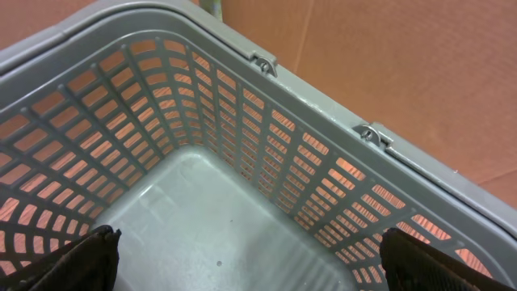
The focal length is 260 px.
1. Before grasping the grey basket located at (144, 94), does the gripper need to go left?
yep
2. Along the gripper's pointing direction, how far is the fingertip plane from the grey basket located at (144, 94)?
The grey basket located at (144, 94): 0.232 m.
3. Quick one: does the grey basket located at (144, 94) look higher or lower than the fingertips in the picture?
In the picture, the grey basket located at (144, 94) appears higher than the fingertips.
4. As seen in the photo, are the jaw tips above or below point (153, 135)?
In the photo, the jaw tips are below point (153, 135).
